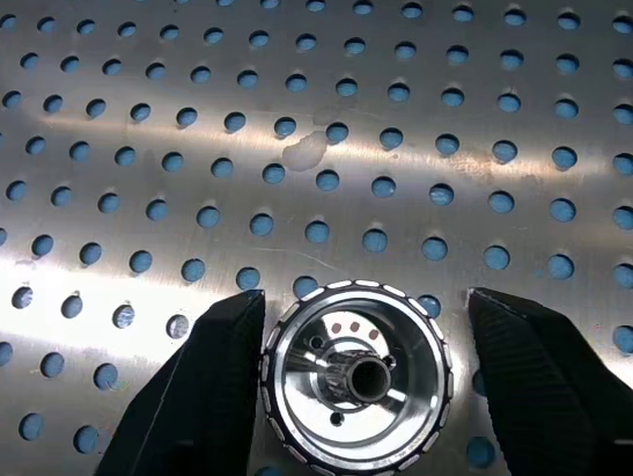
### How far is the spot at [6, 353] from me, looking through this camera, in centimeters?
about 12.8 cm

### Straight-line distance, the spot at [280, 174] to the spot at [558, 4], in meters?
about 0.115 m

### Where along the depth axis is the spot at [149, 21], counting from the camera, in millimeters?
about 169 mm

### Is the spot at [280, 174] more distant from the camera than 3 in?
yes

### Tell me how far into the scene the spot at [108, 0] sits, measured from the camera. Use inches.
about 6.9 in

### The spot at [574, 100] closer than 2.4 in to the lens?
no

